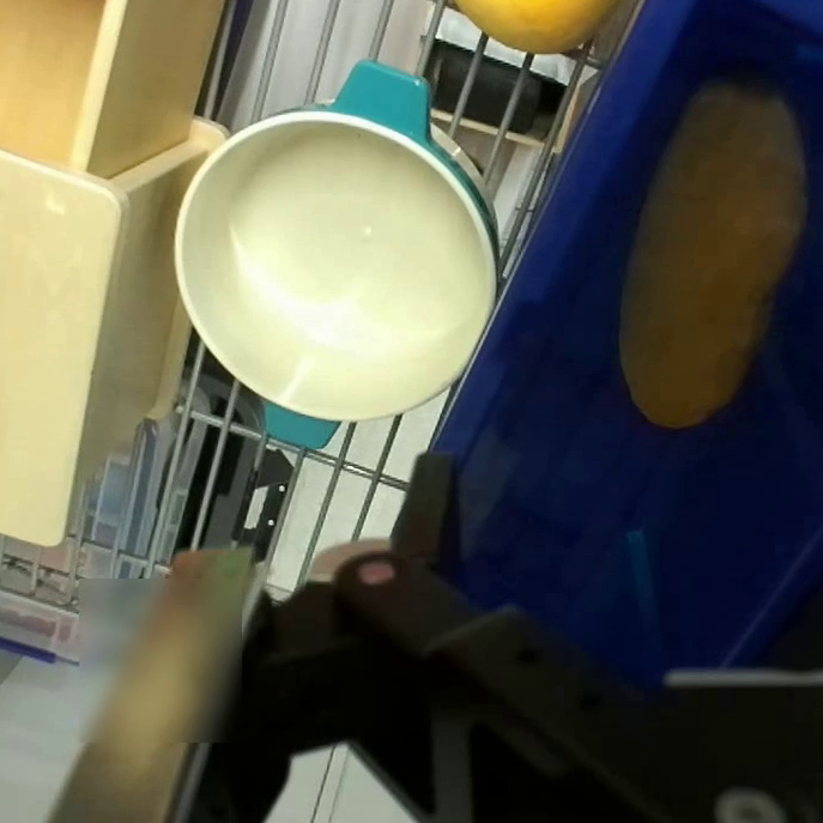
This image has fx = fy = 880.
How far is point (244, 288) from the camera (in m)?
0.39
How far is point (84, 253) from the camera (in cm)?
28.9
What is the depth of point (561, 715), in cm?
8.3
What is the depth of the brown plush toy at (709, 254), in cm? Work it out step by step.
True size: about 13.2 cm
Edge pixels: (651, 421), (767, 90)
Size in the image = sqrt((767 - 651)^2 + (421 - 90)^2) = 351 px
Distance from the camera = focal length * true size / size in the image = 880 * 13.2 / 351 = 33.1 cm
